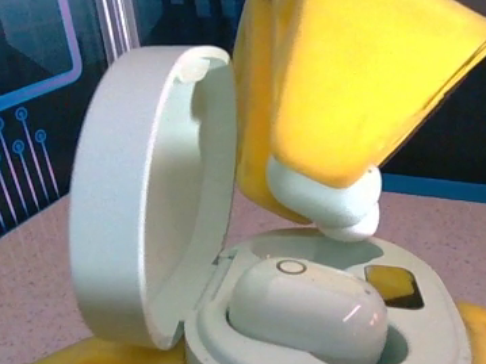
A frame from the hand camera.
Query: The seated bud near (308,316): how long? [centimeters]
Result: 2.0
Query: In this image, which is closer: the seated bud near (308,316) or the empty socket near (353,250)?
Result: seated bud
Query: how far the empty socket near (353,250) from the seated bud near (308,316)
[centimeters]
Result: 3.2
